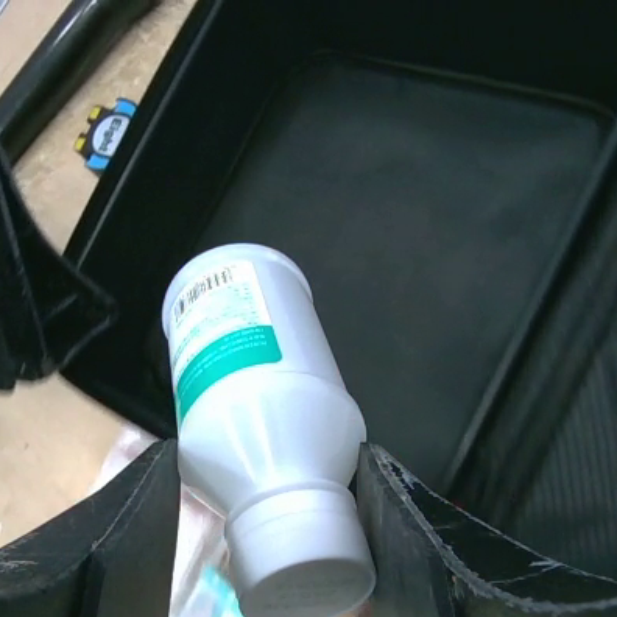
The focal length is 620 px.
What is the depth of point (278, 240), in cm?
37.1
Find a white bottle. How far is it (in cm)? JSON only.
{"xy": [270, 421], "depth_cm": 13.0}
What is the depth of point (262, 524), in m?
0.117
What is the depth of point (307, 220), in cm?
36.8
